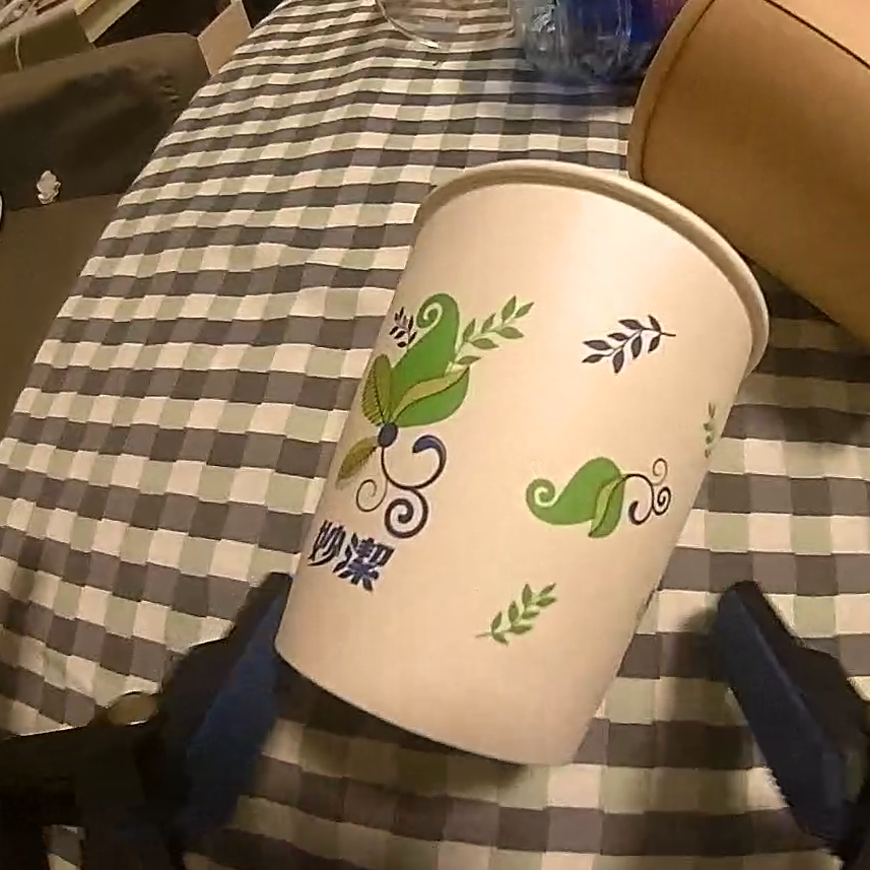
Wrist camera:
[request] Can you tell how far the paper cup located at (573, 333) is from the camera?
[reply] The depth is 8.4cm.
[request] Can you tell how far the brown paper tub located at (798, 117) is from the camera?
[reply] The depth is 10.9cm.
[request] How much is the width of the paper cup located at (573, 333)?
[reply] 5.3cm or so.
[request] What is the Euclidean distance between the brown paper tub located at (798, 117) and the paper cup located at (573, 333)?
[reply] Close to 7.6cm.
